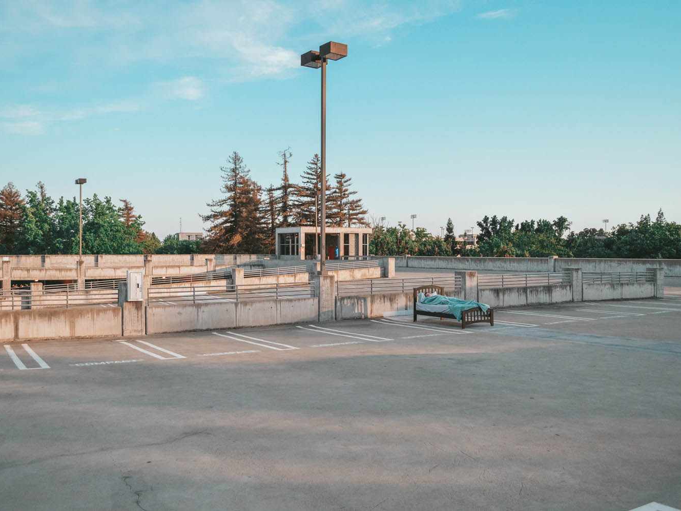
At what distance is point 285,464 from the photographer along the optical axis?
6.14 m

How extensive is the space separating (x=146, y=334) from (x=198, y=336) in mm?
1684

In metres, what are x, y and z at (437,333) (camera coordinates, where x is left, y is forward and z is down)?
(-3.17, 17.30, 2.57)

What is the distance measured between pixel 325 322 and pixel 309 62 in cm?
931

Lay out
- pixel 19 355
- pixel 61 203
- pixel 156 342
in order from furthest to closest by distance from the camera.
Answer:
1. pixel 61 203
2. pixel 156 342
3. pixel 19 355

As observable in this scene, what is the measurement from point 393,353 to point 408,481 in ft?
25.9

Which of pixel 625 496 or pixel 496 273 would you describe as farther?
pixel 496 273

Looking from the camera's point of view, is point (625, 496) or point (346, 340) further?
point (346, 340)

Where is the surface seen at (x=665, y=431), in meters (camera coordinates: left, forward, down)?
(-4.54, 7.41, 2.46)

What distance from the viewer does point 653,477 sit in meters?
5.87

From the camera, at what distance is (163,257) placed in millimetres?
53282

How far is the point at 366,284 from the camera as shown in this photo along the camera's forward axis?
28507 mm

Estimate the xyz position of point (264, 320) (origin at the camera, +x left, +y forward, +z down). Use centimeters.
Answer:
(271, 1876, 233)

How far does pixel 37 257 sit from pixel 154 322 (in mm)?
38341

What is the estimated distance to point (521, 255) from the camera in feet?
237

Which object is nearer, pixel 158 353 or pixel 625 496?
pixel 625 496

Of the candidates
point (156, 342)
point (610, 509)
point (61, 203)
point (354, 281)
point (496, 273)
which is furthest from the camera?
point (61, 203)

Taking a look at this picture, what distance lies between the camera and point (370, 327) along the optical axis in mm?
18704

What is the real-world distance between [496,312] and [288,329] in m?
10.1

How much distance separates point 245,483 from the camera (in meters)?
5.62

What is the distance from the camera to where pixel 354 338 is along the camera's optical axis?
1623 cm

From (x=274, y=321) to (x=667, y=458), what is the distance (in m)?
14.1

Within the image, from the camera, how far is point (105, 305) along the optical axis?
27562mm
